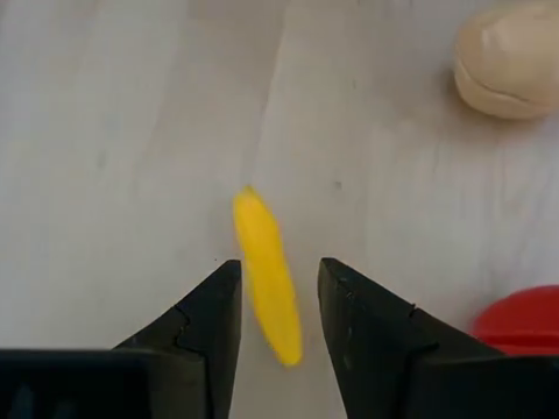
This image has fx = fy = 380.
> Is the gap between the gripper fingertips and the red toy tomato located at (550, 320) at most 20 centimeters, measured in a straight line? Return JSON.
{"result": true}
> Can you tell me whether the tan potato located at (531, 47) is more than 6 centimeters from the gripper's fingertips in a straight line? Return JSON.
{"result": true}
